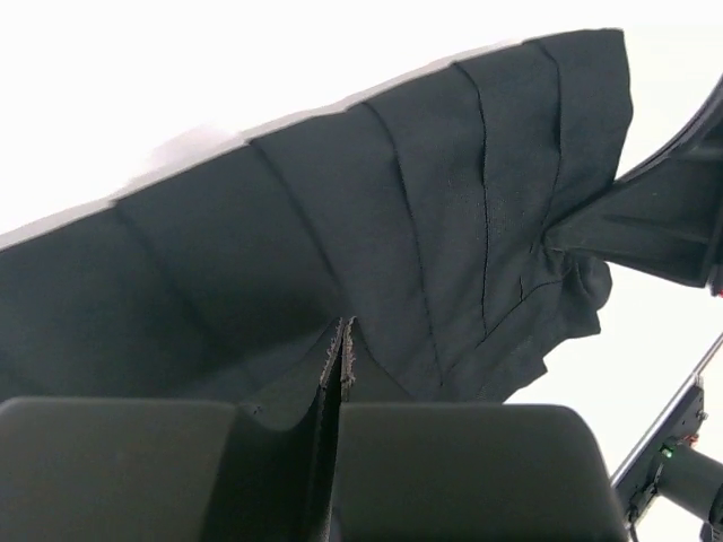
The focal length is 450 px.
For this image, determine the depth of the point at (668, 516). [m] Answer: 0.523
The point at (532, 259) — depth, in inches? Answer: 10.1
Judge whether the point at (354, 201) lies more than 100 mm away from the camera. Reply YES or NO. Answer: YES.
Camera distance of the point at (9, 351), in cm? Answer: 12.1
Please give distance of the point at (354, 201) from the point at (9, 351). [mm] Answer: 116
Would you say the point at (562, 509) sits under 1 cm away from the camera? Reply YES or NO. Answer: NO.
